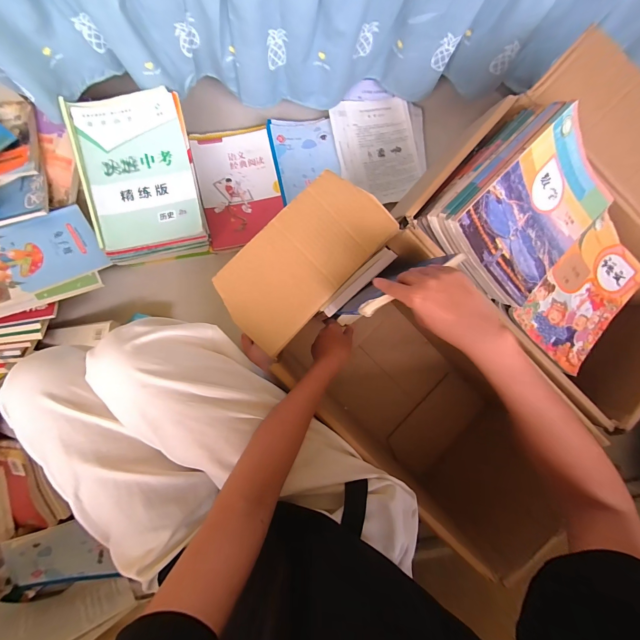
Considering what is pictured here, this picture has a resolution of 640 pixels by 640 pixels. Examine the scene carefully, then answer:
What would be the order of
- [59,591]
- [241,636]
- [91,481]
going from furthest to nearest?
[59,591], [91,481], [241,636]

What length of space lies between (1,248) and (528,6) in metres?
1.123

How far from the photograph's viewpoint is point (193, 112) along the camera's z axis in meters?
0.755

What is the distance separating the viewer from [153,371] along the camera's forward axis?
326mm

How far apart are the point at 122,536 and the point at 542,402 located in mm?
512

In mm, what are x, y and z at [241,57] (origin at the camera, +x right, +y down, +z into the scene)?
(-153, -512, 566)

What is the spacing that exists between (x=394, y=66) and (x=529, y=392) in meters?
0.744

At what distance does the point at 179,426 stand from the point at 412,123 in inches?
34.33

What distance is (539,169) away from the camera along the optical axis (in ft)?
1.487

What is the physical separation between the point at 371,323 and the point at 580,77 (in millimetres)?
591

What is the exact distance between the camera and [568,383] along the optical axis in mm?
493

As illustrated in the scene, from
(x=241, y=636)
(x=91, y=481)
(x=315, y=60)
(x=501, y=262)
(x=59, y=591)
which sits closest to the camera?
(x=241, y=636)

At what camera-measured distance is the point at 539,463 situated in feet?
1.001

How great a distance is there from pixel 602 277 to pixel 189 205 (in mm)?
818

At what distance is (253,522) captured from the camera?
0.882ft

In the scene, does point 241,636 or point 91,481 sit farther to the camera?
point 91,481

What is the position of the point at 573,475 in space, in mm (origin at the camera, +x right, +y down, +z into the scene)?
(245, 150, 280)

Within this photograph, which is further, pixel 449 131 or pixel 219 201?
pixel 449 131

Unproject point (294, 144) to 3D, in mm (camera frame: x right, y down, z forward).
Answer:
(-65, -442, 733)

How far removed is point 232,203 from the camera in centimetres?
70.0

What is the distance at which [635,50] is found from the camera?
690 millimetres

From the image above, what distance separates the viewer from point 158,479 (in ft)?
1.202

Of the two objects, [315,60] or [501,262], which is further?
[315,60]
